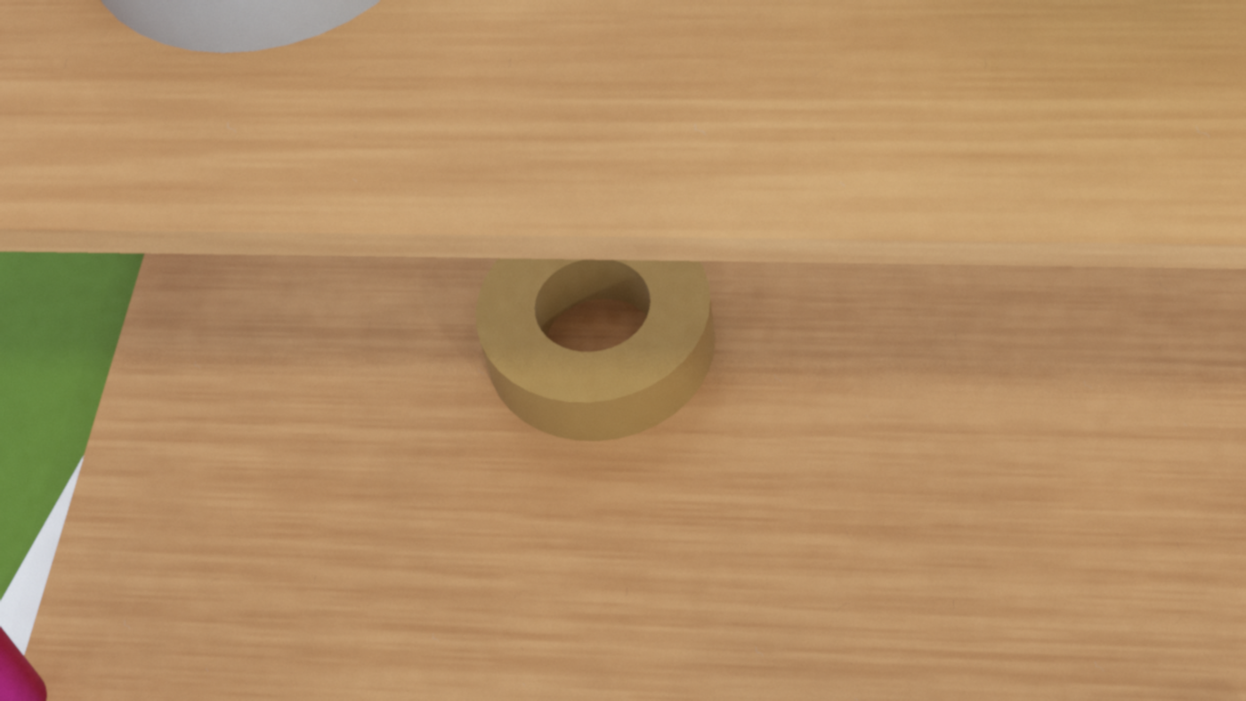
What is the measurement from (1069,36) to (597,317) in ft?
0.794

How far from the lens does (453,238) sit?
0.333 m

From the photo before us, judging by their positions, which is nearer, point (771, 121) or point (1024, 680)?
point (771, 121)

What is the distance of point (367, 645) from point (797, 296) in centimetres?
15.5

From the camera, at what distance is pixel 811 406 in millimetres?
540

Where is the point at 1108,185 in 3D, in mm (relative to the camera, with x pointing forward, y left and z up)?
(323, -79, 27)

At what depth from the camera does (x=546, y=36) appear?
357 millimetres

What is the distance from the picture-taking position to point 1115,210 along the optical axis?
1.051 ft

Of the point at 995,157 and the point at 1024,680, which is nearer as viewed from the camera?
the point at 995,157

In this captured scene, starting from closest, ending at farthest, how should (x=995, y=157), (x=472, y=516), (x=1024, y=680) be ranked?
(x=995, y=157)
(x=1024, y=680)
(x=472, y=516)

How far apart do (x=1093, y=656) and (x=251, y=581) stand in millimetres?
218

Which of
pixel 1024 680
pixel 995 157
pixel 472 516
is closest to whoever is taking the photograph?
pixel 995 157

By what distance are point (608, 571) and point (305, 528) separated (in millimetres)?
84

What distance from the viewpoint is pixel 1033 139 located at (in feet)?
1.085

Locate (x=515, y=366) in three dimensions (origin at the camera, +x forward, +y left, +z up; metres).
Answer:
(0.535, 0.029, -0.004)

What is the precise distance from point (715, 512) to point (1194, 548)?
122mm

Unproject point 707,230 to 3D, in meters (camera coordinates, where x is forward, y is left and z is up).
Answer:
(0.327, -0.014, 0.020)

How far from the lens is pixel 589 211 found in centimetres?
33.2

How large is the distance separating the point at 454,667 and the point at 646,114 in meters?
0.209

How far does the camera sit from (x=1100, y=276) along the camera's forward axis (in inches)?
21.85

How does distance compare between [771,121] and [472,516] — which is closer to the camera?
[771,121]

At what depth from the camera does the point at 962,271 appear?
0.561 meters

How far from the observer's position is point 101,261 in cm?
60.9
